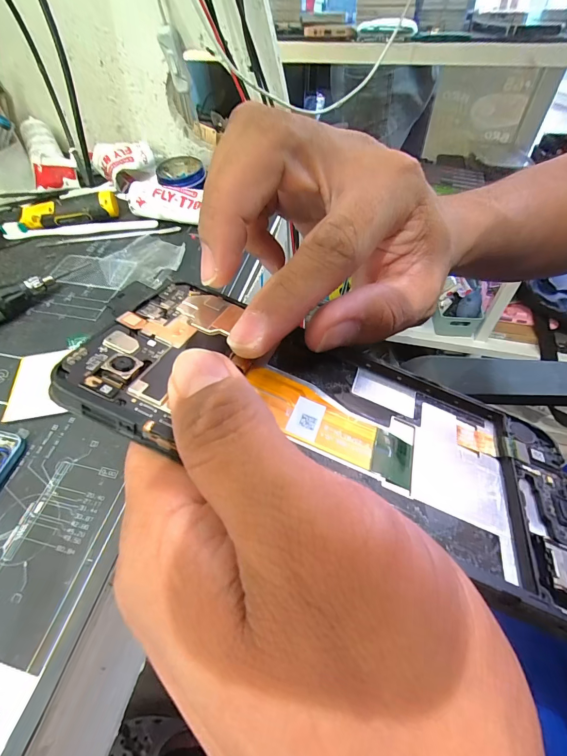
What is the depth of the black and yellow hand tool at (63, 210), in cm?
42.9
